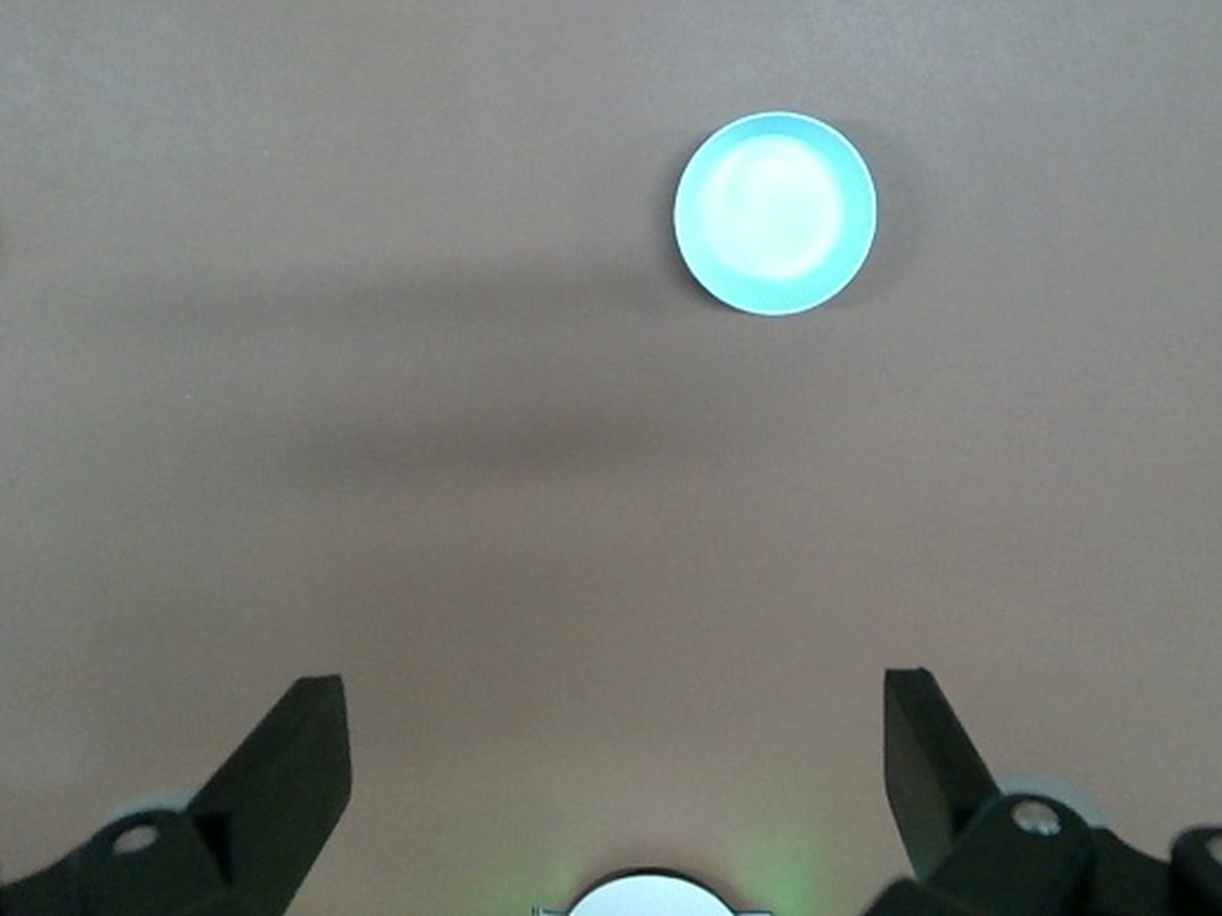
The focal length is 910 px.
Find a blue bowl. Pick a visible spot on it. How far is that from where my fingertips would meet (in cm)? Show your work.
Where the fingertips would meet: at (617, 686), depth ≈ 16.4 cm
Blue bowl: at (773, 215), depth ≈ 58.3 cm
Ahead = object depth − fingertip depth = 58.3 − 16.4 = 41.9 cm
Right of the fingertips ≈ 7.2 cm
Down from the fingertips ≈ -14.9 cm
Distance = √(ahead² + right² + down²) = √(41.9² + 7.2² + (-14.9)²) = 45.0 cm
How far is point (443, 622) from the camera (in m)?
0.670
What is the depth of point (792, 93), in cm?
57.1
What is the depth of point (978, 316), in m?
0.598
